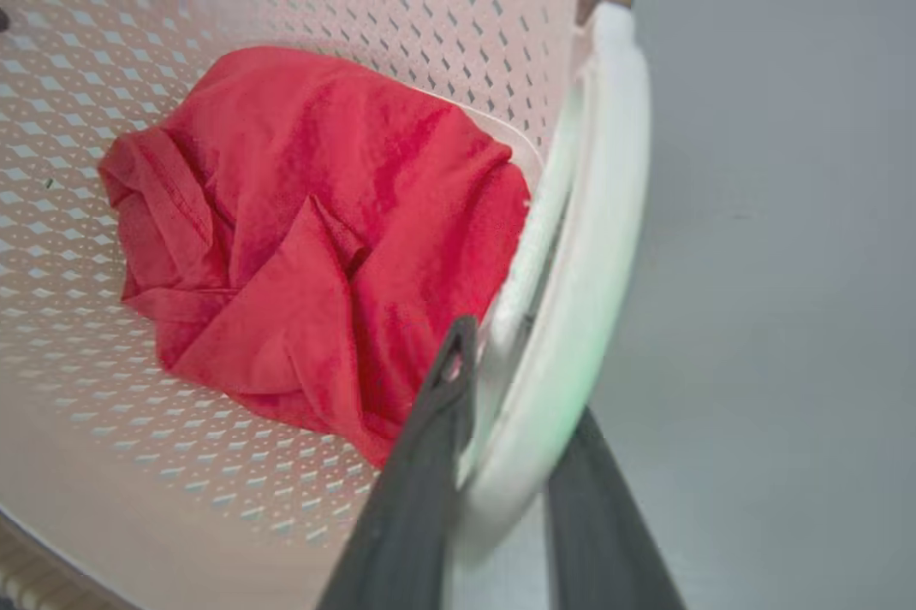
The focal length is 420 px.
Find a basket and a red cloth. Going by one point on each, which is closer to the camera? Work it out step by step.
Basket: pixel (80, 420), depth ≈ 17.3 cm
Red cloth: pixel (317, 195), depth ≈ 21.6 cm
Depths: 17.3 < 21.6
Closer: basket
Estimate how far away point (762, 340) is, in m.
0.220
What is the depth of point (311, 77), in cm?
21.7
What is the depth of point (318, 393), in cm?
18.8
